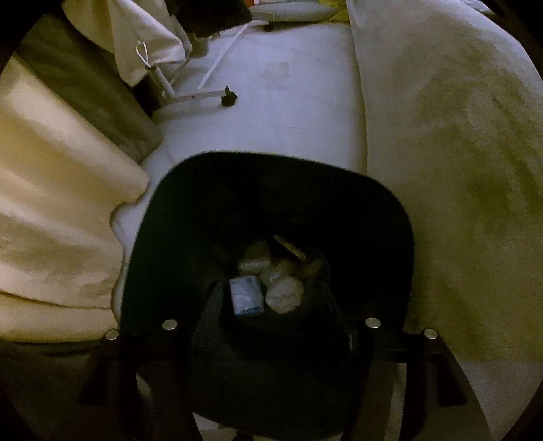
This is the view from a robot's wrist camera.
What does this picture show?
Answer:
A gripper's dark fingers reach over an open black bin holding a few small pale items, with beige fabric hanging on both sides.
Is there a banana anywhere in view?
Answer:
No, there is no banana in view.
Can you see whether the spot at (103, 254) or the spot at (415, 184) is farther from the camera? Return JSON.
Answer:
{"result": "spot at (103, 254)"}
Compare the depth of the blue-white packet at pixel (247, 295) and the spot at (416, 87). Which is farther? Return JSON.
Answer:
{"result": "blue-white packet at pixel (247, 295)"}
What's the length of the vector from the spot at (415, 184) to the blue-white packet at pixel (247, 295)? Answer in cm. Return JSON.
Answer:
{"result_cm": 32.5}
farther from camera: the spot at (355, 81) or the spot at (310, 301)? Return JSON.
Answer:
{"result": "spot at (355, 81)"}
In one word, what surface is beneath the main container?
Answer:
Floor
